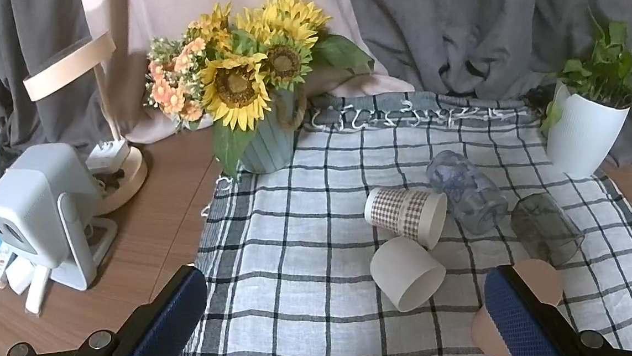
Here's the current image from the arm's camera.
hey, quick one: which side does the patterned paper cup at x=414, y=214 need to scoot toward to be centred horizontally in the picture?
Left
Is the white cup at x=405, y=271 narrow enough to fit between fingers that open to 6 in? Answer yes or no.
Yes
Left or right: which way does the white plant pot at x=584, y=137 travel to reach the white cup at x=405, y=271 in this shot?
Left
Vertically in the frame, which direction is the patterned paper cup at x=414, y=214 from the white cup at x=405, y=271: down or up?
Up
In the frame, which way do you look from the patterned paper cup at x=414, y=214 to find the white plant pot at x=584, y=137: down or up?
Up
